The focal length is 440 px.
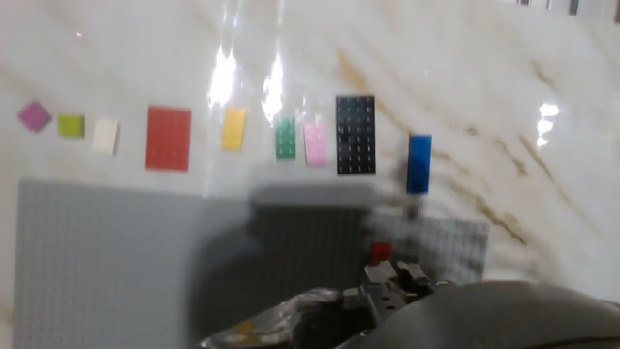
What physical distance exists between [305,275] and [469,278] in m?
0.144

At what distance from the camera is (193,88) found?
0.347 meters

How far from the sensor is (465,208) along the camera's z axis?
38.0 centimetres

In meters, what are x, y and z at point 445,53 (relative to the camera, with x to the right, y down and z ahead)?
(0.107, -0.103, 0.366)

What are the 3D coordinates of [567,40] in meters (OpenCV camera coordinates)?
(0.214, -0.117, 0.376)

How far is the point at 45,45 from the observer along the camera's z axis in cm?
33.2

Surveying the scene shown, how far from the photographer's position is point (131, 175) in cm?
34.8

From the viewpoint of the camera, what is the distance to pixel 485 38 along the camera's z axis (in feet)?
1.208

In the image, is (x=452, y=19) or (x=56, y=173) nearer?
(x=56, y=173)

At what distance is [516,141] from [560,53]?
0.270ft

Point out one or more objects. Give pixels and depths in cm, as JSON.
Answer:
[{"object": "blue block", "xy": [418, 163], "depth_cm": 36.8}, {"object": "red block", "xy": [381, 252], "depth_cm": 36.9}]

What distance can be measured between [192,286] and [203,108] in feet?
0.476

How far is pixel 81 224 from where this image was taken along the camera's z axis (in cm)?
34.7

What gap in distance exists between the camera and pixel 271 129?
1.168 ft

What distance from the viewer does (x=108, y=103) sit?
341 millimetres

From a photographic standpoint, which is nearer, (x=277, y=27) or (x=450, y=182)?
(x=277, y=27)

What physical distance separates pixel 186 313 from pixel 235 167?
127 mm
